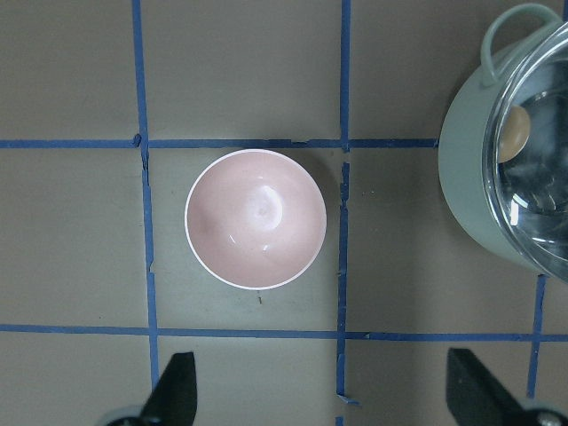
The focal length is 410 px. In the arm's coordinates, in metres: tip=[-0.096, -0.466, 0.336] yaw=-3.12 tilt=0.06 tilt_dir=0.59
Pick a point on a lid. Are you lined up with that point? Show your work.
Lid: at (525, 144)
Going straight down, the gripper lands at: (311, 230)
Gap right in the image ≈ 0.230 m
Gap up in the image ≈ 0.090 m
Image right, in the arm's axes = (cos(yaw), sin(yaw)) = (cos(-3.12), sin(-3.12)) = (-1.000, -0.022)
Image up, in the arm's axes = (-sin(yaw), cos(yaw)) = (0.022, -1.000)
Move = gap right * image right + gap up * image up = 0.230 * (-1.000, -0.022) + 0.090 * (0.022, -1.000) = (-0.228, -0.095) m
Target = tip + move = (-0.096, -0.466) + (-0.228, -0.095) = (-0.324, -0.561) m
Distance to move = sqrt((-0.228)^2 + (-0.095)^2) = 0.247 m
Lined up (within 0.02 m)? 0.247 >= 0.02, so no
